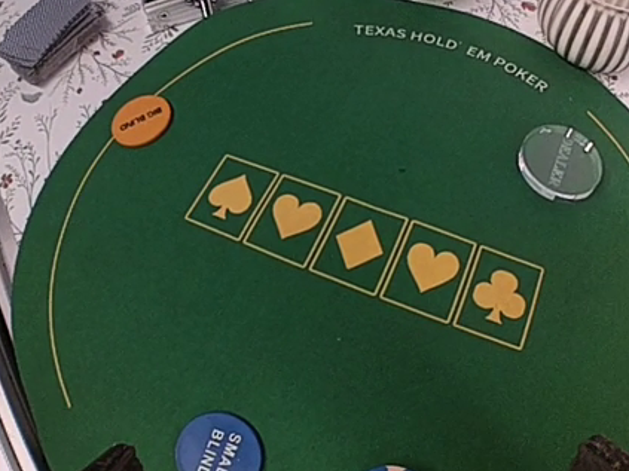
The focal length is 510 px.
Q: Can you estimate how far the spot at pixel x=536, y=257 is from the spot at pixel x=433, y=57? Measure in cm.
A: 18.2 cm
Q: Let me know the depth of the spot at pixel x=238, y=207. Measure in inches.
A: 12.8 in
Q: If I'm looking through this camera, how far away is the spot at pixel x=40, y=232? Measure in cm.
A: 32.9 cm
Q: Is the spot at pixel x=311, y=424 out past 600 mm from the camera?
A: No
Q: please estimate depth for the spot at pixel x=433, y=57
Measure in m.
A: 0.375 m
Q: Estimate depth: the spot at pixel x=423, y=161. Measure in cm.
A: 33.0 cm
